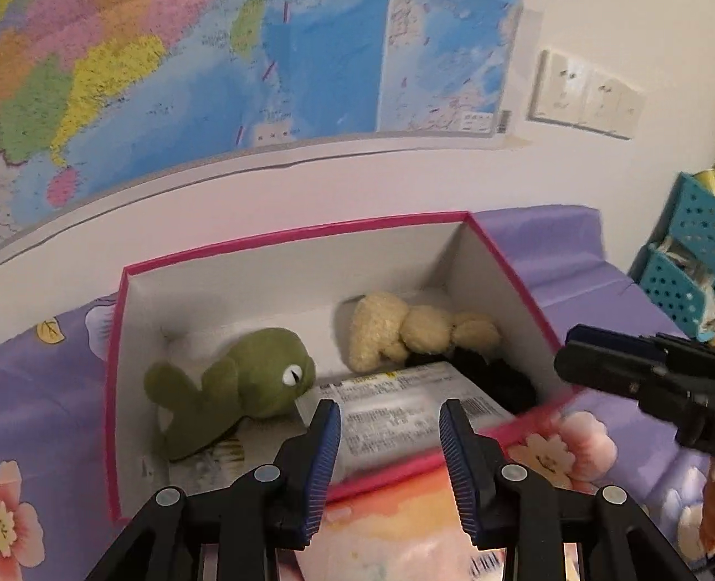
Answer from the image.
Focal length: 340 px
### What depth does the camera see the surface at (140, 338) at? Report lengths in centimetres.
Roughly 21.8 centimetres from the viewpoint.

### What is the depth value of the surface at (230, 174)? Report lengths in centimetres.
Maybe 25.8 centimetres.

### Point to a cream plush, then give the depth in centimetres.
(412, 331), 25.5 centimetres

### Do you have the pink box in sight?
yes

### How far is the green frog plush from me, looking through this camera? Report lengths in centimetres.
The green frog plush sits about 21.0 centimetres away.

